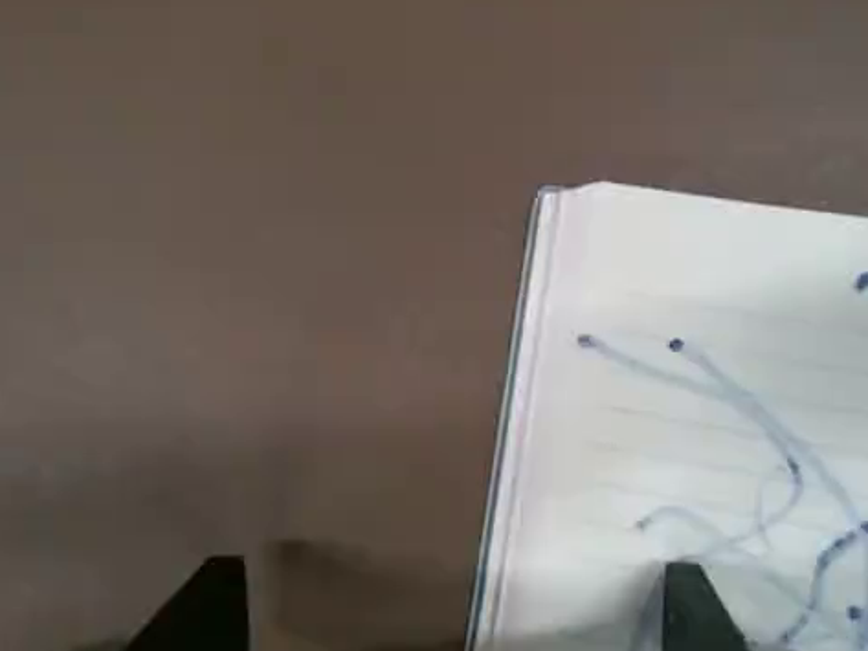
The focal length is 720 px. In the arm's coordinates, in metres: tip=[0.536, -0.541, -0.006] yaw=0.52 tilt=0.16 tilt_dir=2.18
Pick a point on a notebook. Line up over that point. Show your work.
Notebook: at (821, 408)
Spot straight below the gripper: (459, 570)
Offset right in the image ≈ 0.074 m
Offset up in the image ≈ 0.036 m
Image right, in the arm's axes = (cos(yaw), sin(yaw)) = (cos(0.52), sin(0.52)) = (0.868, 0.497)
Image up, in the arm's axes = (-sin(yaw), cos(yaw)) = (-0.497, 0.868)
Move = offset right · image right + offset up · image up = 0.074 · (0.868, 0.497) + 0.036 · (-0.497, 0.868) = (0.046, 0.068) m
New position = tip + move = (0.536, -0.541) + (0.046, 0.068) = (0.582, -0.473) m
Distance to move = √(0.046² + 0.068²) = 0.082 m
Lined up before moving (within 0.02 m)? 0.082 ≥ 0.02, so no
